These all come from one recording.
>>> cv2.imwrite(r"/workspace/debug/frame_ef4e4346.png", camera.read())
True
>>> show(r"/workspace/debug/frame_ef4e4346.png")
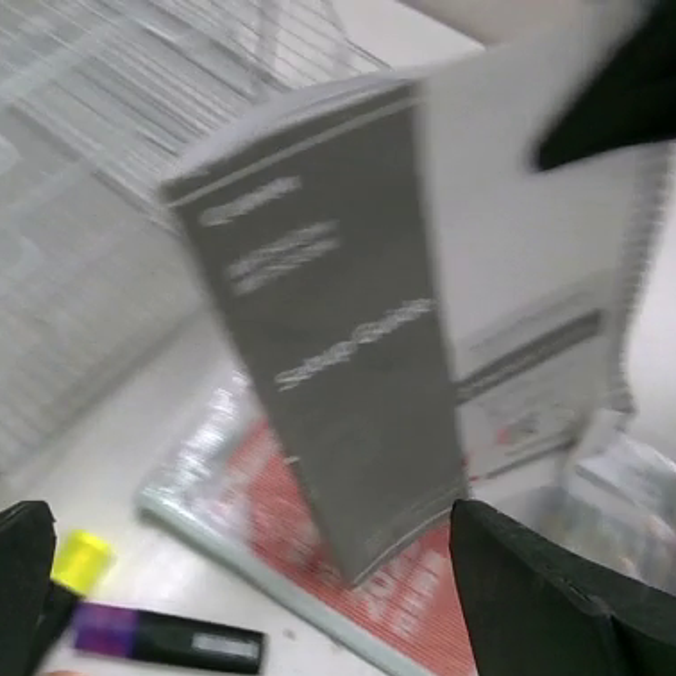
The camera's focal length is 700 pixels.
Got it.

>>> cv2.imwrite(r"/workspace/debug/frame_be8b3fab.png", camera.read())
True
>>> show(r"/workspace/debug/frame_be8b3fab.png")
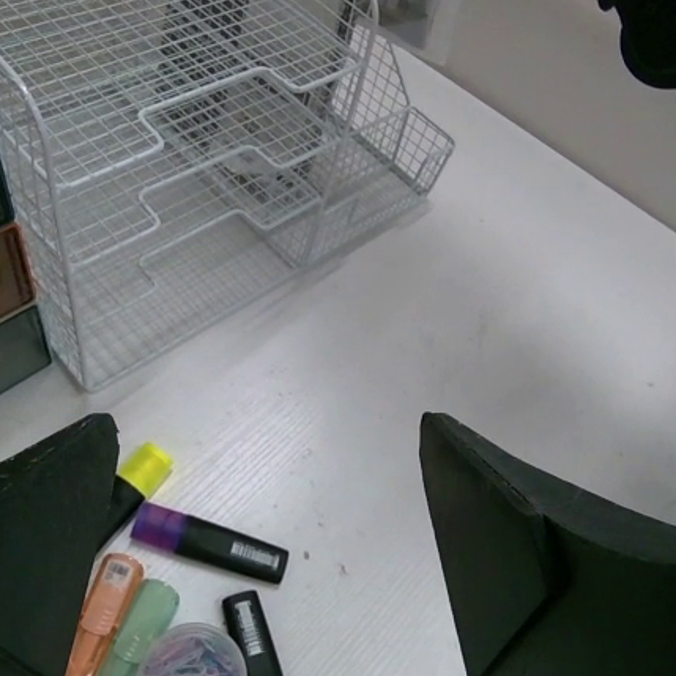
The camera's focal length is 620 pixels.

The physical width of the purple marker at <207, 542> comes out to 25 mm.
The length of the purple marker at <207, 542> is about 103 mm.
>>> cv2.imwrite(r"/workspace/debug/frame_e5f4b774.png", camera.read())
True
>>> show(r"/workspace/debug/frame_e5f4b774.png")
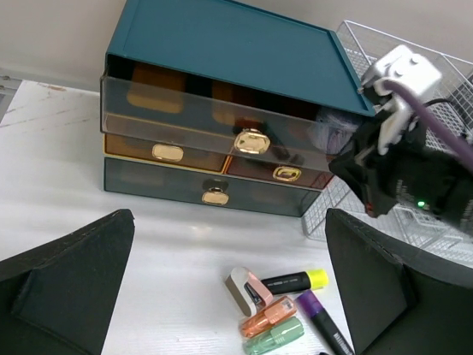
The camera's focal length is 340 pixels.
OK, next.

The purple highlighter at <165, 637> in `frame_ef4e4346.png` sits 377 mm from the camera.
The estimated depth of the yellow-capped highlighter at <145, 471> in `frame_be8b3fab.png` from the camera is 422 mm.
